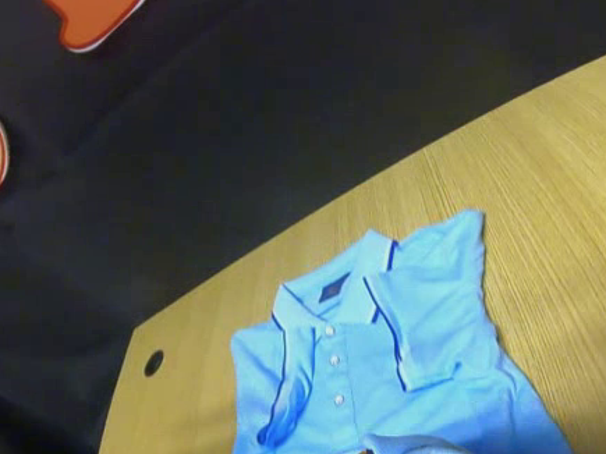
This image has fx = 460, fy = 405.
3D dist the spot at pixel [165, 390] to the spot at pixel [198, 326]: 4.5 inches.
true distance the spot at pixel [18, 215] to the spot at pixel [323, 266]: 18.1 inches.
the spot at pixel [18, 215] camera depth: 22.3 inches.
